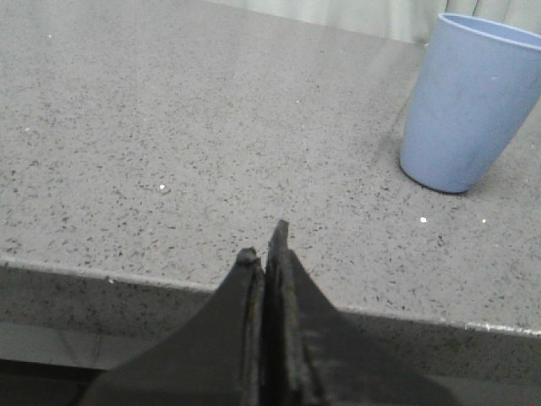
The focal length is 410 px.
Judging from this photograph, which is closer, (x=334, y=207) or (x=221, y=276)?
(x=221, y=276)

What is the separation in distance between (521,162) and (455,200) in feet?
0.422

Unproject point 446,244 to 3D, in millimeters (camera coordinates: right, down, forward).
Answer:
(102, 35, 243)

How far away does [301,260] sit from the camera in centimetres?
20.6

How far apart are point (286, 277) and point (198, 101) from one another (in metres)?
0.276

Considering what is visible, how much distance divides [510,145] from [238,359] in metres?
0.415

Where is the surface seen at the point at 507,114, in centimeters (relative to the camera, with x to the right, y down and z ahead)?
(14.2, -4.2, 25.1)

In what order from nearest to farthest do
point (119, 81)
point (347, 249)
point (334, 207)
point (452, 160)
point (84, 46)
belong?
point (347, 249) → point (334, 207) → point (452, 160) → point (119, 81) → point (84, 46)

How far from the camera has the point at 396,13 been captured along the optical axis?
72.8cm

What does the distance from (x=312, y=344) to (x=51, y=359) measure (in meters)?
0.172

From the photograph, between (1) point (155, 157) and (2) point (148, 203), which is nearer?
(2) point (148, 203)

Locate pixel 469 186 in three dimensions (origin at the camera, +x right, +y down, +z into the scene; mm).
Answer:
(141, 2, 296)

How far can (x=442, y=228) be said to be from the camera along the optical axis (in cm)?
25.5

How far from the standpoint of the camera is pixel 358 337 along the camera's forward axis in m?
0.075

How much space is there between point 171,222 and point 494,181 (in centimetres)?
25.5

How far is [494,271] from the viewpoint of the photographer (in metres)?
0.229

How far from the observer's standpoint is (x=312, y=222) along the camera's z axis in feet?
0.769

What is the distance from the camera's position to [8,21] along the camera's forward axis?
43.1 centimetres

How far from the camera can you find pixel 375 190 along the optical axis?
28.0 centimetres

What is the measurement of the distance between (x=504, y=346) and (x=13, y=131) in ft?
0.966

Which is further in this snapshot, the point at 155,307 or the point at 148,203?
the point at 148,203

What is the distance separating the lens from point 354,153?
12.72 inches

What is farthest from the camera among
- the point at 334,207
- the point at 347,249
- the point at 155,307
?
the point at 334,207
